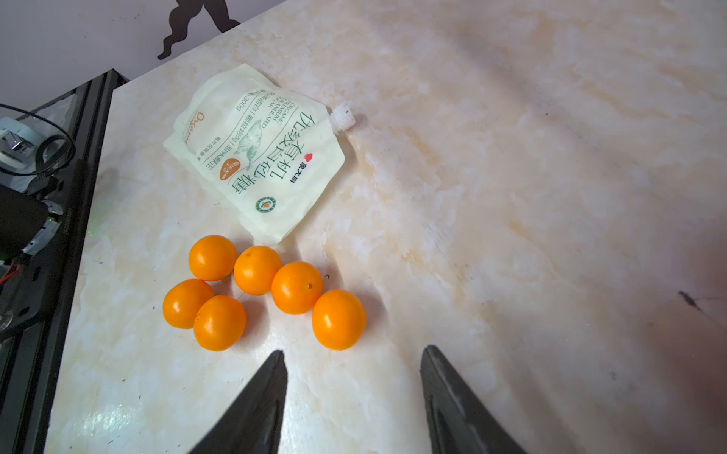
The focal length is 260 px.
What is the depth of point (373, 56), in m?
0.294
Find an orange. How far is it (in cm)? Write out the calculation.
Location: (220, 320)
Edge pixels: (198, 311), (241, 336)
Span in pixels = sqrt((241 - 198)^2 + (336 - 311)^2) = 50 px
True span: about 3.1 cm
Depth = focal length * true span / span in pixels = 260 * 3.1 / 50 = 16.1 cm
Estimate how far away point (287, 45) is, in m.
0.347
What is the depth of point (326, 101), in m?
0.278
